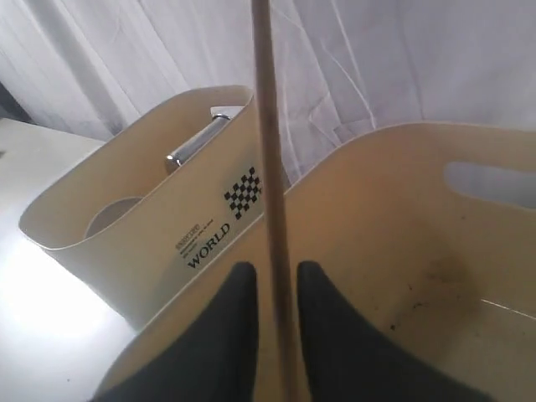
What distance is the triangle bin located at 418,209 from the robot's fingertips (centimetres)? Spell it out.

twenty-four centimetres

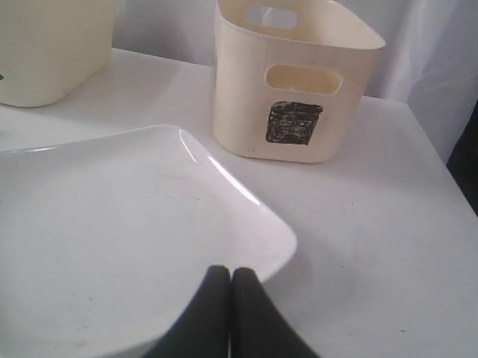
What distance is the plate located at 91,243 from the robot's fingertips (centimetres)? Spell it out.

twenty-six centimetres

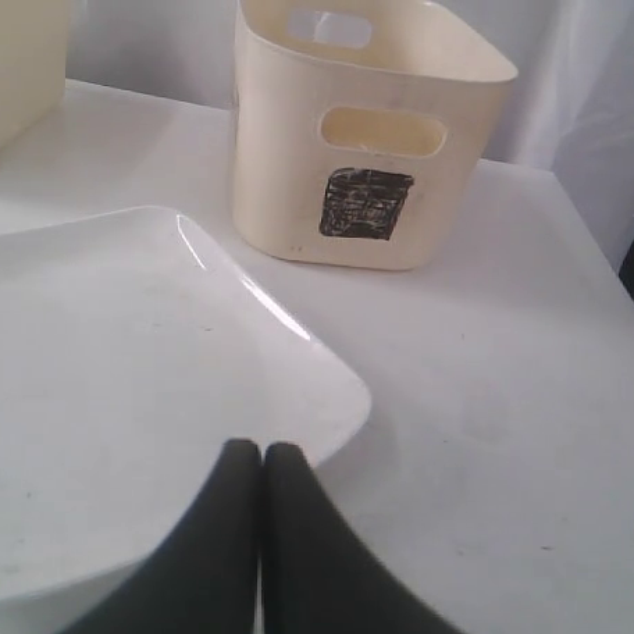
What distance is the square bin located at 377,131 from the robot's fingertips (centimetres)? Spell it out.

thirty-eight centimetres

